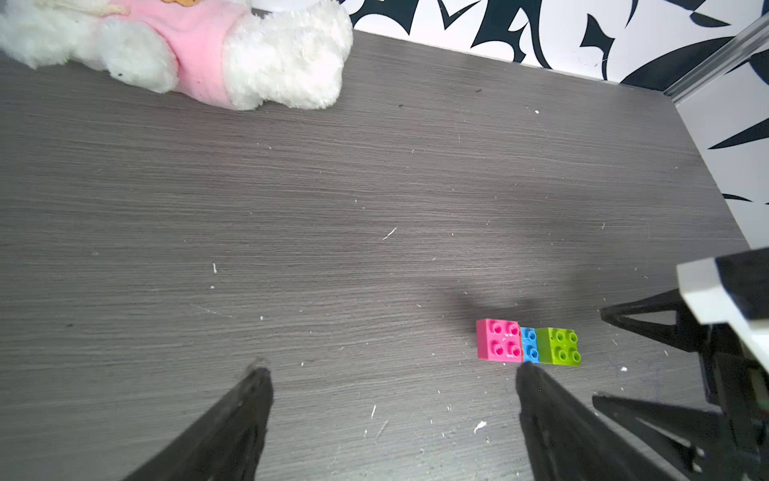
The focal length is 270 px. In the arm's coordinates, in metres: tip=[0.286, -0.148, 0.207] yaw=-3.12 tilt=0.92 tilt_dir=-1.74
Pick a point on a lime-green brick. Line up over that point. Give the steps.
Lime-green brick: pixel (556, 341)
Spot straight below the gripper: (344, 369)
Gap right in the image: about 0.200 m
Gap up in the image: about 0.023 m
Image right, in the arm's axes = (cos(yaw), sin(yaw)) = (cos(-3.12), sin(-3.12)) = (-1.000, -0.022)
Image up, in the arm's axes = (-sin(yaw), cos(yaw)) = (0.022, -1.000)
Move = gap right * image right + gap up * image up = 0.200 * (-1.000, -0.022) + 0.023 * (0.022, -1.000) = (-0.199, -0.027) m
New position = tip + move = (0.286, -0.148) + (-0.199, -0.027) = (0.087, -0.175) m
Length of the move = sqrt((-0.199)^2 + (-0.027)^2) = 0.201 m
Lined up already (within 0.02 m)? 0.201 >= 0.02, so no
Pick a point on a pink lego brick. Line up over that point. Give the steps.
Pink lego brick: pixel (498, 334)
Spot straight below the gripper: (344, 369)
Gap right in the image: about 0.134 m
Gap up in the image: about 0.027 m
Image right, in the arm's axes = (cos(yaw), sin(yaw)) = (cos(-3.12), sin(-3.12)) = (-1.000, -0.022)
Image up, in the arm's axes = (-sin(yaw), cos(yaw)) = (0.022, -1.000)
Move = gap right * image right + gap up * image up = 0.134 * (-1.000, -0.022) + 0.027 * (0.022, -1.000) = (-0.133, -0.030) m
New position = tip + move = (0.286, -0.148) + (-0.133, -0.030) = (0.153, -0.178) m
Length of the move = sqrt((-0.133)^2 + (-0.030)^2) = 0.136 m
Lined up already (within 0.02 m)? 0.136 >= 0.02, so no
